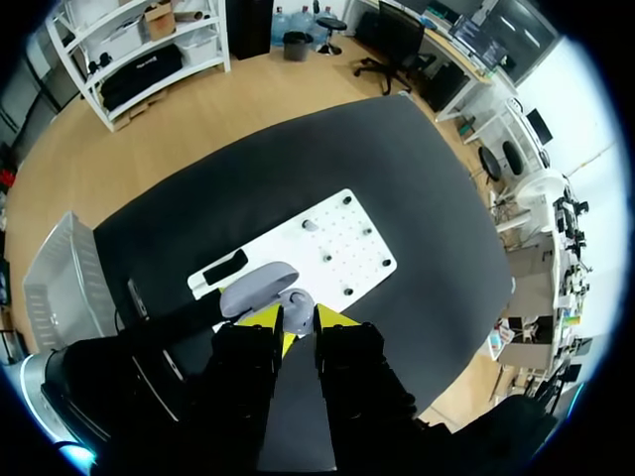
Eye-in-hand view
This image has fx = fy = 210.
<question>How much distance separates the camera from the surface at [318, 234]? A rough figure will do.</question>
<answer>Around 32 centimetres.</answer>
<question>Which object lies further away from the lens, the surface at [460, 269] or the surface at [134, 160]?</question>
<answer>The surface at [134, 160] is the more distant one.</answer>
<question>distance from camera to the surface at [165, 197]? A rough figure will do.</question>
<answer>That's 30 centimetres.</answer>
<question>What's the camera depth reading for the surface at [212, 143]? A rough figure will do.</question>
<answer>About 116 centimetres.</answer>
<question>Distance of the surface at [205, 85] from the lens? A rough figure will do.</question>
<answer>127 centimetres.</answer>
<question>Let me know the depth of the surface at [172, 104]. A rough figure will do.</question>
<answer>Maybe 119 centimetres.</answer>
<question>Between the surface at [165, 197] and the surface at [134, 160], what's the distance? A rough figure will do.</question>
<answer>They're about 128 centimetres apart.</answer>
